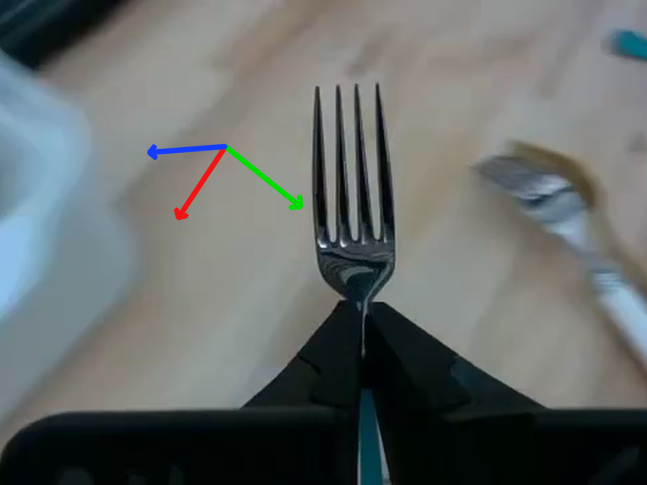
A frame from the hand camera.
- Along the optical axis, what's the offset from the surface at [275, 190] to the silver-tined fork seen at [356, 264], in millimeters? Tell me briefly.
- Around -99 mm, I think.
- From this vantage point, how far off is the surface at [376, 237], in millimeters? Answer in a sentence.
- The depth is 121 mm.
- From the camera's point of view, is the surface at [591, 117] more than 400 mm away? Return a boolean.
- False
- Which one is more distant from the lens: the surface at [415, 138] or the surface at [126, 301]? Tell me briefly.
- the surface at [415, 138]
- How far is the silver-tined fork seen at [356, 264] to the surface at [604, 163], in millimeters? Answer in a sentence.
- My estimate is 185 mm.
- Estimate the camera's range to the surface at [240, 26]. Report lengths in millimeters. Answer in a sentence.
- The surface at [240, 26] sits about 261 mm away.
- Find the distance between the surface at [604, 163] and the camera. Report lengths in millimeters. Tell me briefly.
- Around 228 mm.
